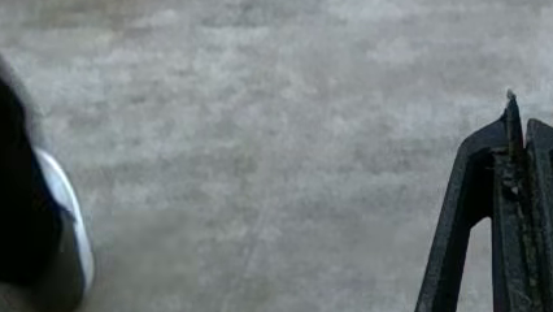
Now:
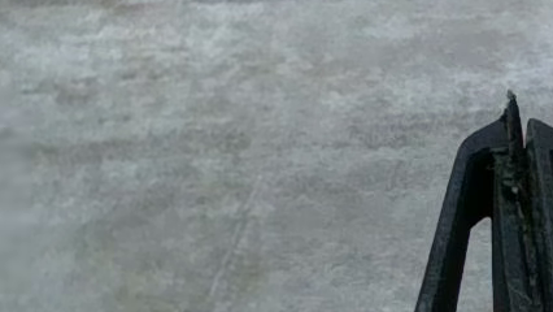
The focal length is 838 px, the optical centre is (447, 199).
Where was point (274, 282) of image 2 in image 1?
[281, 306]
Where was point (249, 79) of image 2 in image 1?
[255, 104]
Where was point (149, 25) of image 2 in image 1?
[158, 48]
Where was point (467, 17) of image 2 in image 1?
[467, 41]
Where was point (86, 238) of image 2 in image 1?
[99, 262]
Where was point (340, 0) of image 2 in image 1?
[343, 24]
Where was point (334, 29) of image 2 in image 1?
[337, 53]
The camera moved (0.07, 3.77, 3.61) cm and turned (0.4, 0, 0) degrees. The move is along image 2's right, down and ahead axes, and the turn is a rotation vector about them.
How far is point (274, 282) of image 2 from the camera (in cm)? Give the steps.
In image 1: (281, 306)
Lens distortion: small
With the camera's turn undone = (281, 306) rotated by (-0.4, 0, 0) degrees = (281, 312)
Parallax in y = 312 - 282 = 30 px
Pixels from centre = 312 - 199 = 113 px
Depth = (focal length * move down - pixels from centre * move ahead) / parallax = (838 * 3.77 - 113 * 3.61) / 30 = (3159.26 - 407.93) / 30 = 2751.33 / 30 = 91.7 cm
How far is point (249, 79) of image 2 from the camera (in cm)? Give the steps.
In image 1: (255, 104)
Lens distortion: small
With the camera's turn undone = (255, 104) rotated by (-0.4, 0, 0) degrees = (255, 110)
Parallax in y = 110 - 79 = 31 px
Pixels from centre = 110 - 199 = -89 px
Depth = (focal length * move down - pixels from centre * move ahead) / parallax = (838 * 3.77 - (-89) * 3.61) / 31 = (3159.26 - (-321.29)) / 31 = 3480.55 / 31 = 112.3 cm
